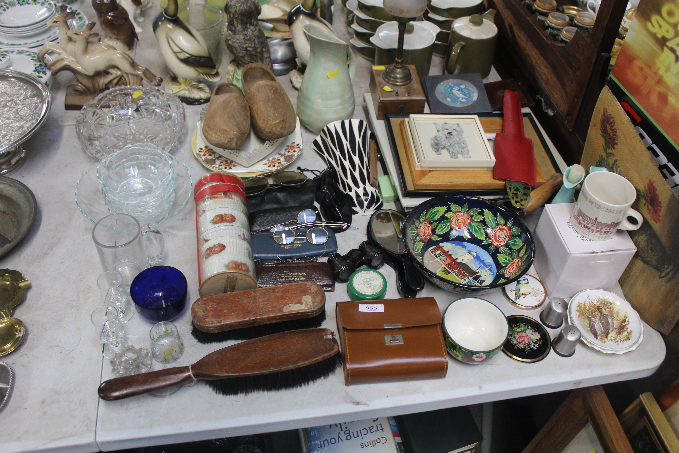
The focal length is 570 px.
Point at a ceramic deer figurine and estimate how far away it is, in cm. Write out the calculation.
Location: (92, 64)
Opposite edges: (43, 45), (159, 85)
Apparent span = √((159 - 43)² + (85 - 45)²) = 123 px
Physical span ≈ 21.3 cm
Distance from the camera = focal length · physical span / apparent span = 570 · 21.3 / 123 = 98.7 cm
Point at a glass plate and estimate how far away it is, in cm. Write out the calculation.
Location: (100, 209)
Opposite edges: (75, 198), (191, 191)
Apparent span = √((191 - 75)² + (198 - 191)²) = 116 px
Physical span ≈ 17.2 cm
Distance from the camera = focal length · physical span / apparent span = 570 · 17.2 / 116 = 84.5 cm
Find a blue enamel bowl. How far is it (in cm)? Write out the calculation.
Location: (468, 244)
Opposite edges: (402, 229), (531, 259)
Apparent span = √((531 - 402)² + (259 - 229)²) = 132 px
Physical span ≈ 18.8 cm
Distance from the camera = focal length · physical span / apparent span = 570 · 18.8 / 132 = 81.2 cm
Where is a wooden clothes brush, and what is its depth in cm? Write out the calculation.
Location: (245, 365)
Opposite edges: (98, 392), (339, 349)
Apparent span = √((339 - 98)² + (392 - 349)²) = 245 px
Physical span ≈ 28.9 cm
Distance from the camera = focal length · physical span / apparent span = 570 · 28.9 / 245 = 67.2 cm
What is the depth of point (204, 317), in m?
0.69
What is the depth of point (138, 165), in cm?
87.6
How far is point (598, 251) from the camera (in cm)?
71.2
